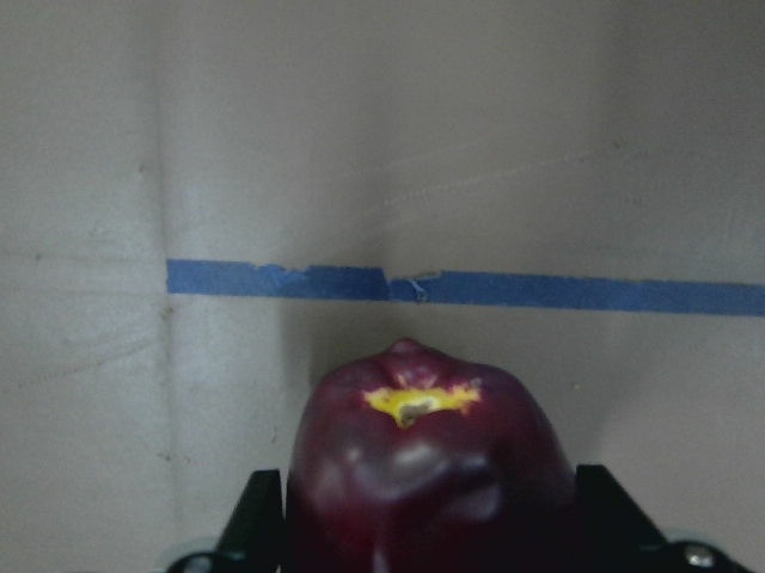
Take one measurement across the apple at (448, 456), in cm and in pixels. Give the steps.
Real span ≈ 7.3 cm
Edge pixels: (293, 456), (563, 456)
Span in the image = 563 − 293 = 270 px
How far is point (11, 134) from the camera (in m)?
0.139
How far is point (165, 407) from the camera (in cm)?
16.6
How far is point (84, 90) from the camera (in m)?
0.137
